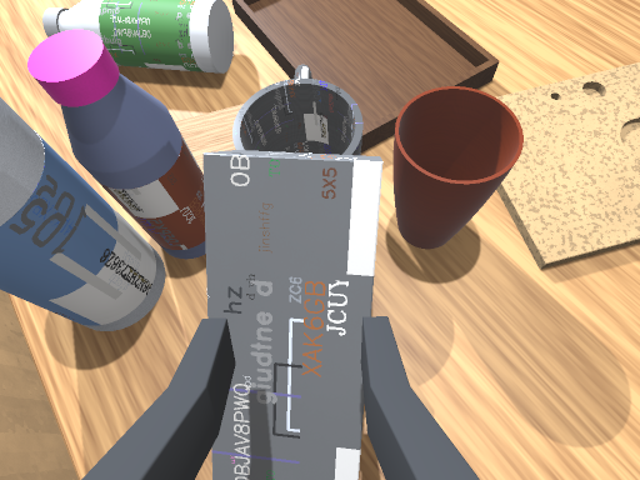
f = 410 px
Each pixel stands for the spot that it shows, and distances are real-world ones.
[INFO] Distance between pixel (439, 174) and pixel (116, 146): 188 mm
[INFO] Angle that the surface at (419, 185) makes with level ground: 87°
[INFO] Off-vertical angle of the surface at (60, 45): 90°
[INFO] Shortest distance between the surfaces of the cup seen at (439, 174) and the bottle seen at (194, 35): 185 mm
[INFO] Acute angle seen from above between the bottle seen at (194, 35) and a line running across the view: 10°
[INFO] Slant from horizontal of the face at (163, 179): 90°
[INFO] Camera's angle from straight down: 26°
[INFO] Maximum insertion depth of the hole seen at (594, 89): 7 mm
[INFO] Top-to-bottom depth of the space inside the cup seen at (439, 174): 89 mm
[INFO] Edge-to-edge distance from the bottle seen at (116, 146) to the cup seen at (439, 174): 110 mm
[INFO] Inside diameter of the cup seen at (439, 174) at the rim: 57 mm
